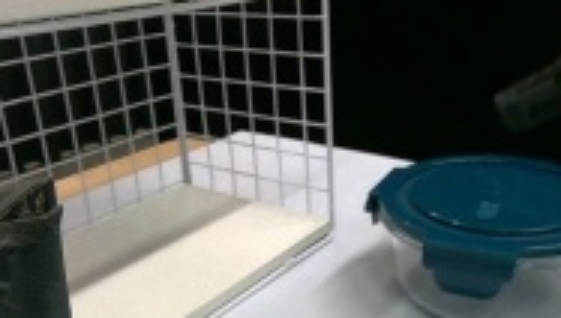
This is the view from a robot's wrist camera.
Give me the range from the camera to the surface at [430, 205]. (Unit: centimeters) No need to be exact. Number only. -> 38
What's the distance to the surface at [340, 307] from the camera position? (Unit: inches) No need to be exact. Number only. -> 16
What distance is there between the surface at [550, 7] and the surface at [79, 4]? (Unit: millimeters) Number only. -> 1042
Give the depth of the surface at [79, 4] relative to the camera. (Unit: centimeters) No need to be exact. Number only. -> 29
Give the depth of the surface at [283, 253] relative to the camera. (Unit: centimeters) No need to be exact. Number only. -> 45
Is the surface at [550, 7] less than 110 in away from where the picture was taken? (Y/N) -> Y.
